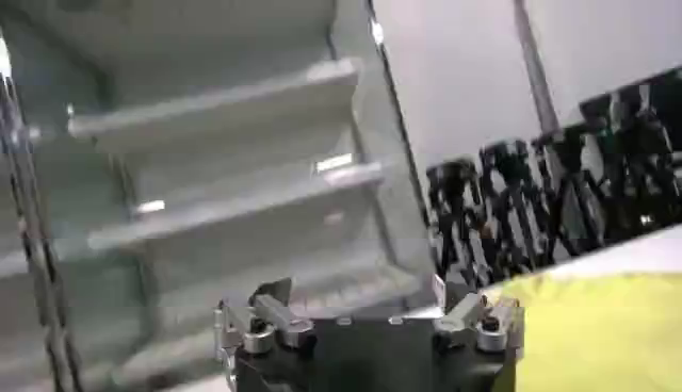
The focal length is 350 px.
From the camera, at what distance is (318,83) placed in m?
1.159

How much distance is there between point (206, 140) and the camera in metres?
1.388

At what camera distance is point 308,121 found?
1471mm

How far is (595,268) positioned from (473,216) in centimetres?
61.6

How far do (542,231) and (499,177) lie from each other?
304mm

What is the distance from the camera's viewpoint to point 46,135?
3.138 feet

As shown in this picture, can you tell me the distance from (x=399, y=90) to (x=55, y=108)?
52.26 inches

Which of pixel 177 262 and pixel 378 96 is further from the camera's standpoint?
pixel 177 262

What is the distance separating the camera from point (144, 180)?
1.337 metres

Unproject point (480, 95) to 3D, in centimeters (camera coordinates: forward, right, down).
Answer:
(178.3, 70.2, -53.5)

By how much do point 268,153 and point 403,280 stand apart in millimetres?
747

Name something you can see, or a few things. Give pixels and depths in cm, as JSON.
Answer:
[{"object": "shirt", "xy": [597, 331], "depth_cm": 38.2}]

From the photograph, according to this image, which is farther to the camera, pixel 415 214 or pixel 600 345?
pixel 415 214

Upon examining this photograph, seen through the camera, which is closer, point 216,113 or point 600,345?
point 600,345

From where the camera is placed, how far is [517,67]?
6.038ft

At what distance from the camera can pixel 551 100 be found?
6.084ft

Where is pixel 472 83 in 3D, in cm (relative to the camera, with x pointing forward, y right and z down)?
(177.9, 66.3, -59.3)

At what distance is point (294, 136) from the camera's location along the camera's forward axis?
4.788 ft
